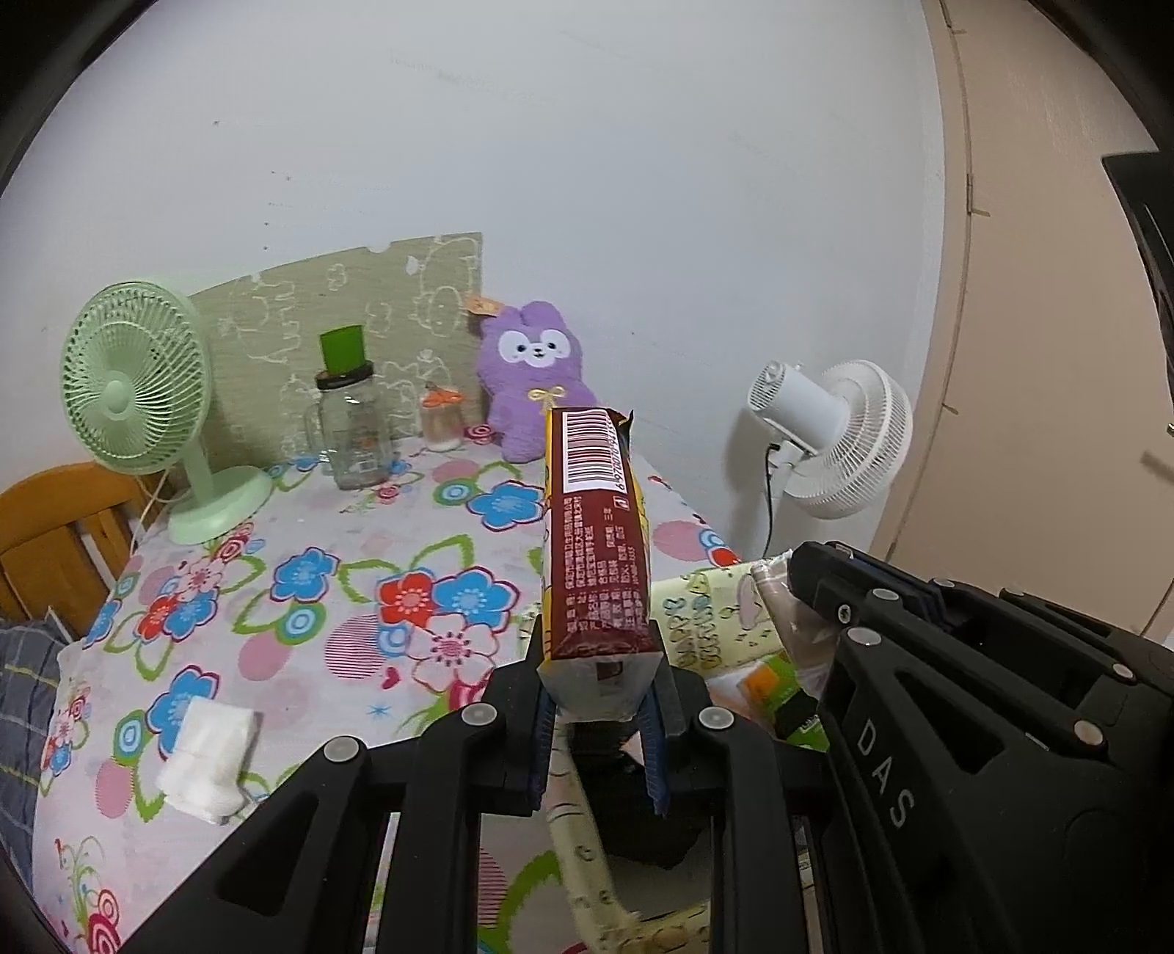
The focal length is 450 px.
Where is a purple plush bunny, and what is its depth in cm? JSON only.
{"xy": [532, 359], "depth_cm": 52.9}
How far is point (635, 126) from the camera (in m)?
0.480
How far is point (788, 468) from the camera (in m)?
0.712
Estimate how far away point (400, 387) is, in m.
0.585
